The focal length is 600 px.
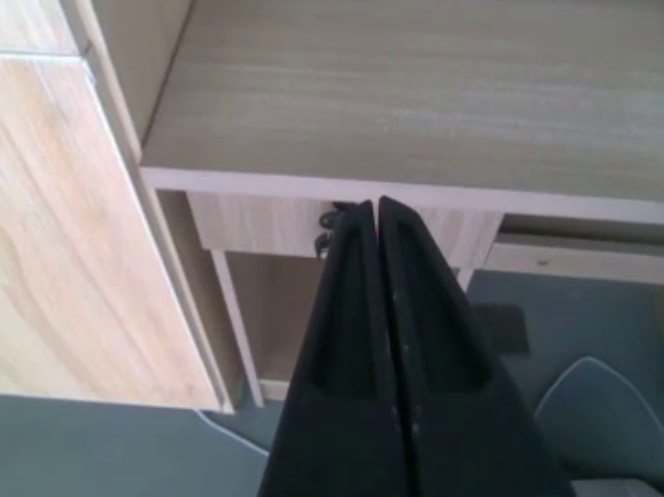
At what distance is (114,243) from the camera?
23.92 inches

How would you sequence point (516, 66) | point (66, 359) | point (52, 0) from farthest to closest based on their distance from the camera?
point (66, 359) → point (516, 66) → point (52, 0)

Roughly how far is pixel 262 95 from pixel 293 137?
0.06 metres

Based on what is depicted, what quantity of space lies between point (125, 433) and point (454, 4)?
2.959 feet

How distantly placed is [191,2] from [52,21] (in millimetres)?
263

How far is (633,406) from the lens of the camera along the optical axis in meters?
1.14

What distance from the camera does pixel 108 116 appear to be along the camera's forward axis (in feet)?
1.52

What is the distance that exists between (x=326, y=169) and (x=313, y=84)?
10.3 cm

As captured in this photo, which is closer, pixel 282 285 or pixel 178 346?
pixel 178 346

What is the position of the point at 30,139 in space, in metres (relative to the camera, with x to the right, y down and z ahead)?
(-0.250, -0.090, 0.485)

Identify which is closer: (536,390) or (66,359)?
(66,359)

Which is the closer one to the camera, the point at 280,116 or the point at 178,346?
the point at 280,116

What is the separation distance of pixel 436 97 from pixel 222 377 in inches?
23.12

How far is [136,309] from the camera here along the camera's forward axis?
28.64 inches

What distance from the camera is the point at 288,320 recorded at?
3.534 ft

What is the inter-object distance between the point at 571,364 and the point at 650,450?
0.20 metres

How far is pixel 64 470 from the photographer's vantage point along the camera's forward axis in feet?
3.42

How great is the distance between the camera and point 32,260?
25.27 inches

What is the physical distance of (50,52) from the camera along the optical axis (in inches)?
16.15

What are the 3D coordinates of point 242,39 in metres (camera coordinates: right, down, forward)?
(-0.091, -0.209, 0.595)

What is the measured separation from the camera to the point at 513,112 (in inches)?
21.54

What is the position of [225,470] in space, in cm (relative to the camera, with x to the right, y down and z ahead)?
(-18.9, 39.1, 105.4)

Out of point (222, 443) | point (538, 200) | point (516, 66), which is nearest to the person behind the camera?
point (538, 200)
